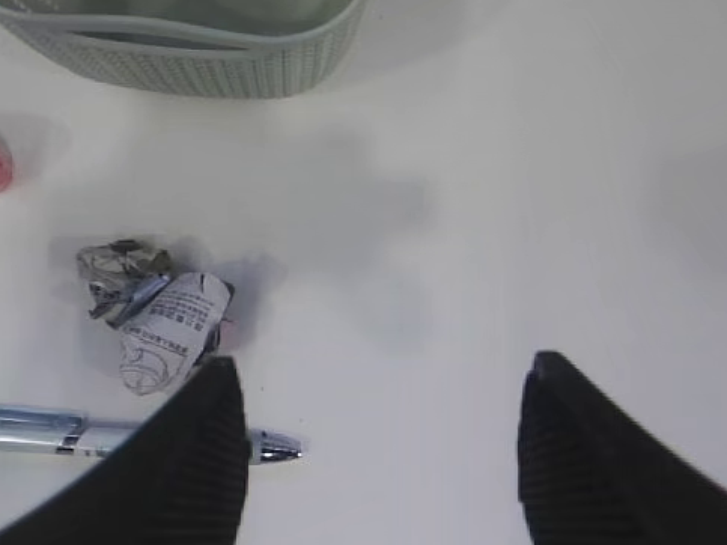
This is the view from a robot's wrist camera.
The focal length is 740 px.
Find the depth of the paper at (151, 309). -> Approximately 11.8in.
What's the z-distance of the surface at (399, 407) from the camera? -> Somewhere near 12.7in.
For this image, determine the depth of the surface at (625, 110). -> About 13.7in.
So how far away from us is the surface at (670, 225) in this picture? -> About 13.4in.
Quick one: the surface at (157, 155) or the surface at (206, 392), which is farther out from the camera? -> The farther one is the surface at (157, 155).
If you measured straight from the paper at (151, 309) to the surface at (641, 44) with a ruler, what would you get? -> Looks like 10.2in.
